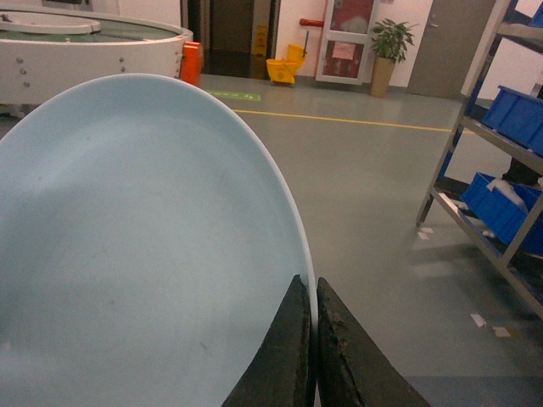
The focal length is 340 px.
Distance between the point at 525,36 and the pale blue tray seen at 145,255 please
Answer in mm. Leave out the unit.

1760

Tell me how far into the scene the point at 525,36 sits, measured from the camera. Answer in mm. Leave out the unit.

1351

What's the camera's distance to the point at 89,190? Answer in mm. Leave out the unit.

144

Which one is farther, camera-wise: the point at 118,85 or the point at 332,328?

point at 118,85

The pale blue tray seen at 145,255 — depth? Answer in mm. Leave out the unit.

129

